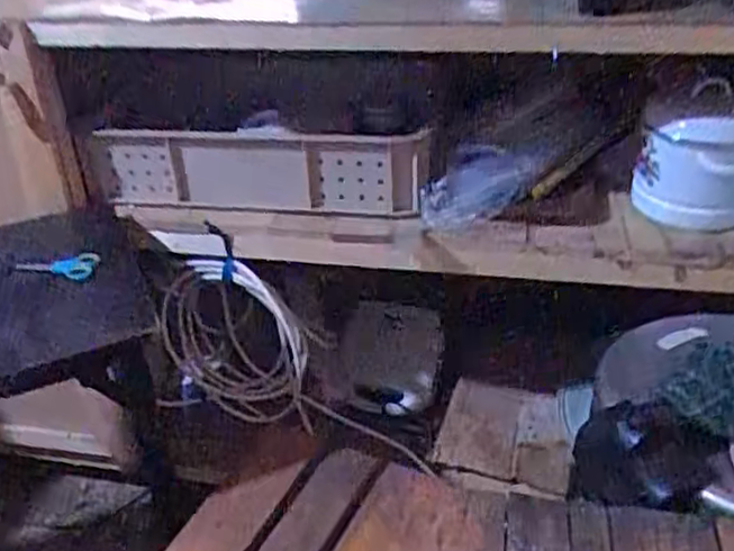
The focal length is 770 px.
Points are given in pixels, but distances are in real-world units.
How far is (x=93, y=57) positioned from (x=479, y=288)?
2.243 ft

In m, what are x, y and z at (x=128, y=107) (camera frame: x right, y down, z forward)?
(-0.345, -0.244, 1.103)

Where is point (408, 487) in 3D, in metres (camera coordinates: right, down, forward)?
(0.057, 0.292, 1.059)

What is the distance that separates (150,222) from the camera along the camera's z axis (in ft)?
3.862

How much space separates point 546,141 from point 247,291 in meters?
0.515

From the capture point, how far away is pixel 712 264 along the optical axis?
3.747ft

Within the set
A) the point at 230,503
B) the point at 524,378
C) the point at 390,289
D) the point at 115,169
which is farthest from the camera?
the point at 524,378

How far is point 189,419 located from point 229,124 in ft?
2.046

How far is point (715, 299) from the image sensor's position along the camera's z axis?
1151 mm

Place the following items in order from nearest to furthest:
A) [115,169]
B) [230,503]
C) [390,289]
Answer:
[230,503] < [115,169] < [390,289]

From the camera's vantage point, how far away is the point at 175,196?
114.9 centimetres

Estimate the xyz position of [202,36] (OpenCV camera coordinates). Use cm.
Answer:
(-18.1, -26.3, 84.0)

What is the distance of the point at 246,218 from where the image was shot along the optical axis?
1.127 meters

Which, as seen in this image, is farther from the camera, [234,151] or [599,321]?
[599,321]

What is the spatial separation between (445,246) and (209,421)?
0.581 m

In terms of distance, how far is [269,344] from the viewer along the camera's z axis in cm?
126.7

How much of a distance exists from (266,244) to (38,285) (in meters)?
0.347

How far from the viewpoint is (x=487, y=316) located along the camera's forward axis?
1351 mm

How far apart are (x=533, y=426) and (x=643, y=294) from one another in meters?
0.410

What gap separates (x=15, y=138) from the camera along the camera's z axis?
1105 mm

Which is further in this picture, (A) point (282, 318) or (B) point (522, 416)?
(B) point (522, 416)

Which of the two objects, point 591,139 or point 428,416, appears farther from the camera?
point 428,416

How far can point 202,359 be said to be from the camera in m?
1.333
